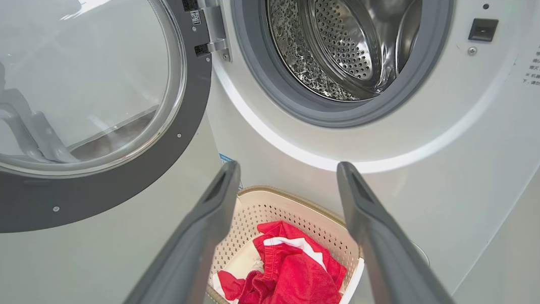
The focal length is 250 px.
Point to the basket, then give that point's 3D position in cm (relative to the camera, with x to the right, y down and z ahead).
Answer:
(263, 212), at (-1.4, 13.2, 55.1)

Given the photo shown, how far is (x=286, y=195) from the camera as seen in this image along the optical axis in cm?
50.8

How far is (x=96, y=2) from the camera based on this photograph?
0.302 m

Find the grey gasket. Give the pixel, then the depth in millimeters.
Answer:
(258, 76), 444 millimeters

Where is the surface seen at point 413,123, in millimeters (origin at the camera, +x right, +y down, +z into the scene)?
(187, -37, 318)

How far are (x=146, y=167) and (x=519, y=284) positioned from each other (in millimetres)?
727

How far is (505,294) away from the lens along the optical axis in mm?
438

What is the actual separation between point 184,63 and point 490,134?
429 millimetres

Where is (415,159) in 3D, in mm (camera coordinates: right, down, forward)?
(193, 10, 324)

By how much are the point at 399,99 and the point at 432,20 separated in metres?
0.095

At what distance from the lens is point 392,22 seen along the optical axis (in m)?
0.567

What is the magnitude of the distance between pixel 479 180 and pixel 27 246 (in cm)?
97.9

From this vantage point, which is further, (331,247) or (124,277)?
(124,277)

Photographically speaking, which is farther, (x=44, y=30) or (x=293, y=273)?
(x=293, y=273)

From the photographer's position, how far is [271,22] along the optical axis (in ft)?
1.516

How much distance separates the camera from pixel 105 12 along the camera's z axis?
31.4 centimetres

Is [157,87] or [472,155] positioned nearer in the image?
[472,155]

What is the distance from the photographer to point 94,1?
300 mm

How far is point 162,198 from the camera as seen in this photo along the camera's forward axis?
74.5 cm
